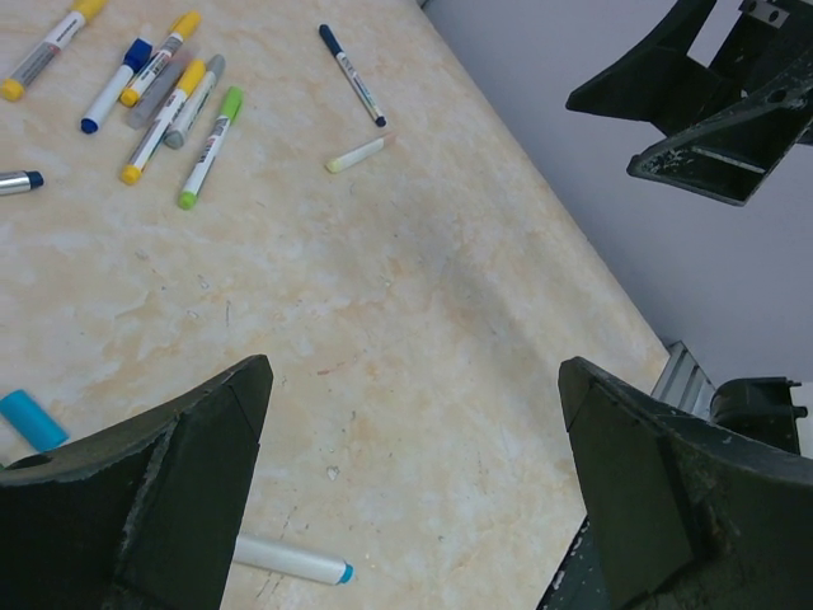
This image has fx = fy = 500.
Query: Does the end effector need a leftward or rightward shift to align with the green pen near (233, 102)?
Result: Left
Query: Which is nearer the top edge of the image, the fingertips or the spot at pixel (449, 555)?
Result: The fingertips
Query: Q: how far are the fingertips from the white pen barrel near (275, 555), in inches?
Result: 6.9 inches
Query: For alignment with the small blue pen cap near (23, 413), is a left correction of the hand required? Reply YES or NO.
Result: YES
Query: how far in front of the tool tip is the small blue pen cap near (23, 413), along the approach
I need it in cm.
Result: 2.1 centimetres
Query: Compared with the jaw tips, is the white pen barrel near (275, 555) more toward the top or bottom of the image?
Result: Bottom
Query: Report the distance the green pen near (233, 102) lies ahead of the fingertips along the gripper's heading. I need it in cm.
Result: 30.4 centimetres
